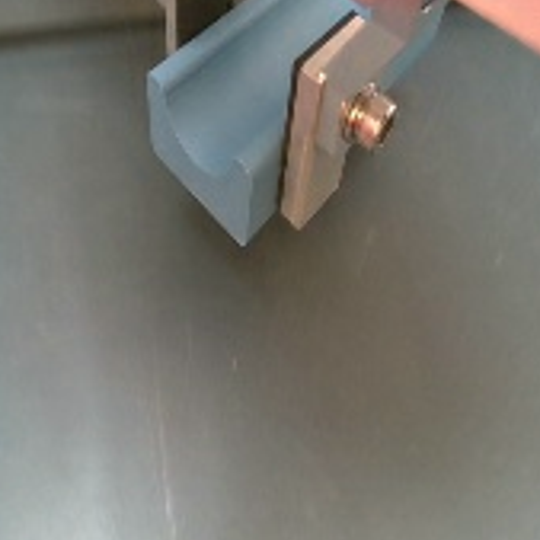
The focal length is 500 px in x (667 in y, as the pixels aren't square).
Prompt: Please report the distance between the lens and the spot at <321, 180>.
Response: 0.124 meters

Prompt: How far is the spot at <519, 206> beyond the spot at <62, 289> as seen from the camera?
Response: 0.037 meters

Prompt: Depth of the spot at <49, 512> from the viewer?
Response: 0.126 meters

